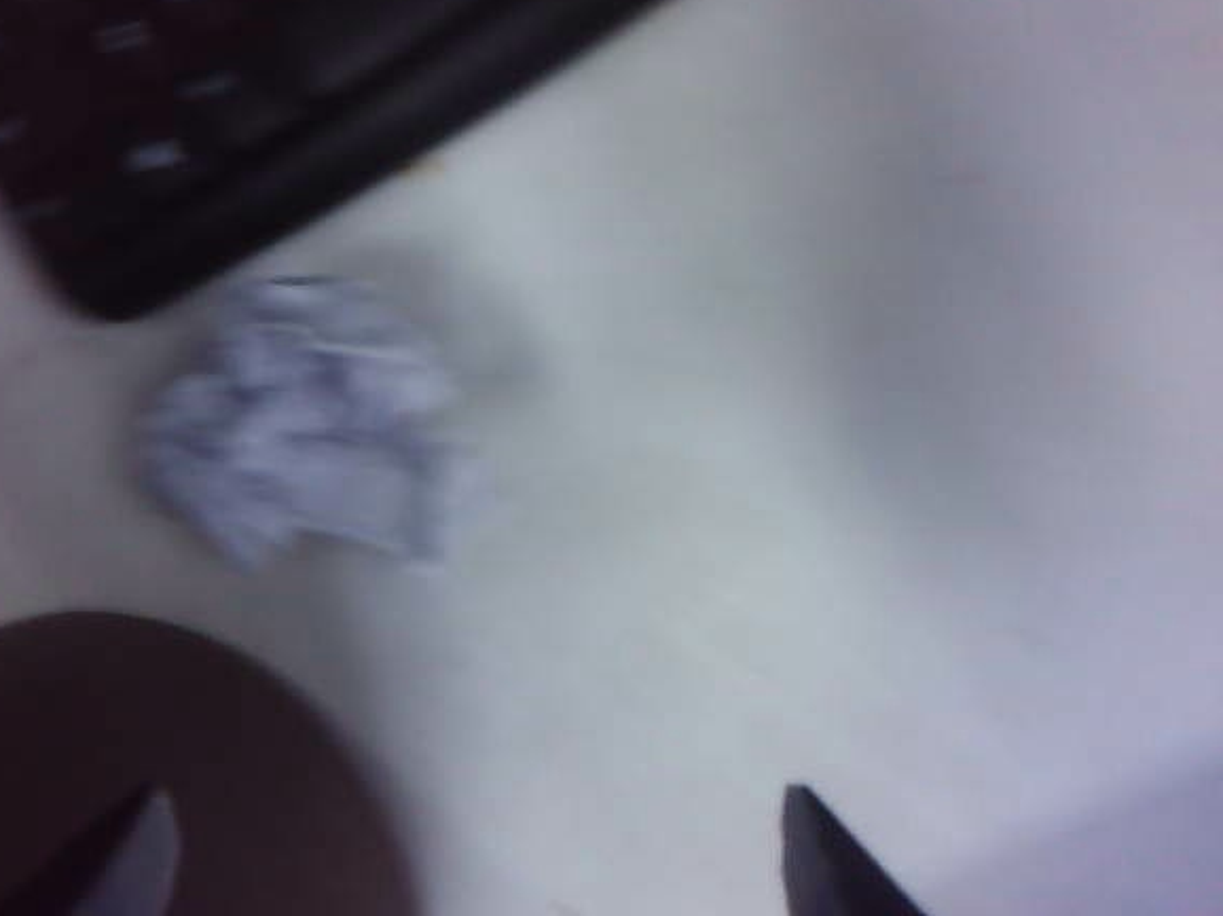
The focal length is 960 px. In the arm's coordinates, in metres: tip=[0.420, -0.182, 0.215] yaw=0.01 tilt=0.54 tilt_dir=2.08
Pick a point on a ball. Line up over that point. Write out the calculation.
Ball: pixel (303, 422)
Going straight down, the gripper lands at: (668, 572)
Error right in the image ≈ -0.076 m
Error up in the image ≈ 0.031 m
Image right, in the arm's axes = (cos(yaw), sin(yaw)) = (cos(0.01), sin(0.01)) = (1.000, 0.010)
Image up, in the arm's axes = (-sin(yaw), cos(yaw)) = (-0.010, 1.000)
Move = error right × image right + error up × image up = -0.076 × (1.000, 0.010) + 0.031 × (-0.010, 1.000) = (-0.076, 0.030) m
Goal = tip + move = (0.420, -0.182) + (-0.076, 0.030) = (0.344, -0.152) m
Distance to move = √((-0.076)² + 0.030²) = 0.082 m
Lined up to begin with (within 0.02 m)? 0.082 ≥ 0.02, so no
